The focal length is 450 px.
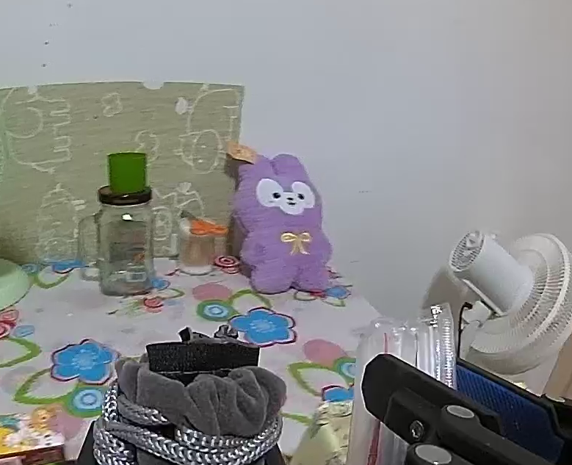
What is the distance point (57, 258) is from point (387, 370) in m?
0.667

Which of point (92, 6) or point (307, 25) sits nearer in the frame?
point (92, 6)

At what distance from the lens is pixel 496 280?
0.765 meters

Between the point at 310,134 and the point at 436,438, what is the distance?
0.700m

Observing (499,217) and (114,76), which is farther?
(499,217)

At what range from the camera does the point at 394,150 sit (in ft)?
2.685

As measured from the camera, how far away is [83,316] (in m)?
0.511

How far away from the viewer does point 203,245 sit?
658 millimetres

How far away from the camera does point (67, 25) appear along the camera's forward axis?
56.6 cm

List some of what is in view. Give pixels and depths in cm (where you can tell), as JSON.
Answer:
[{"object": "silver-grey cord", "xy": [172, 445]}, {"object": "floral tabletop", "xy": [25, 335], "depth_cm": 45.2}]

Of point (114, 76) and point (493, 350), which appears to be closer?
point (114, 76)

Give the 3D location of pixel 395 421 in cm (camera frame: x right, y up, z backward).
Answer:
(3.1, -4.7, -10.9)

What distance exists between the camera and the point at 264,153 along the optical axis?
29.03 inches

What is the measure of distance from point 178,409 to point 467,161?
0.919 metres

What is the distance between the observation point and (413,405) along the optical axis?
106mm

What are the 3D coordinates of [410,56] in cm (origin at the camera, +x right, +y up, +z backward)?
(24.1, 32.6, -77.0)

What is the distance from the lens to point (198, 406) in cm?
8.1

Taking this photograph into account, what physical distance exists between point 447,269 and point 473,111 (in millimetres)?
341
